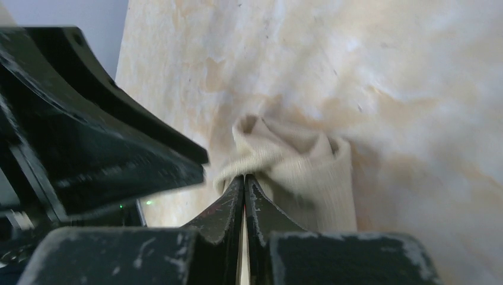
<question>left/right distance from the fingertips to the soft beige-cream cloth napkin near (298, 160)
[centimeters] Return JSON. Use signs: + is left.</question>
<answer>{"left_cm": -2.6}</answer>
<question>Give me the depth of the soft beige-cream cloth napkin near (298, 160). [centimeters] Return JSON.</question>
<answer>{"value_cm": 12.3}</answer>
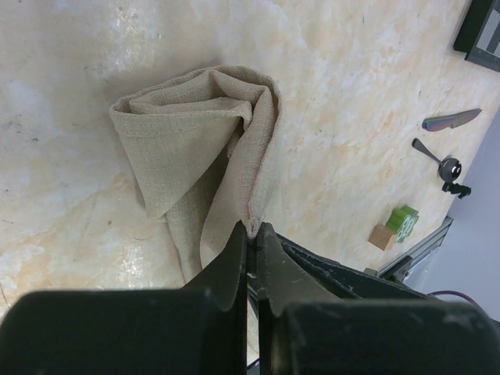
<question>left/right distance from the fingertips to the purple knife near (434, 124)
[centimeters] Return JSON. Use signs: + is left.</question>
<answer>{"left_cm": -22.7}</answer>
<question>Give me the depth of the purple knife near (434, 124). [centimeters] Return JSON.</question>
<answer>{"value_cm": 42.4}</answer>
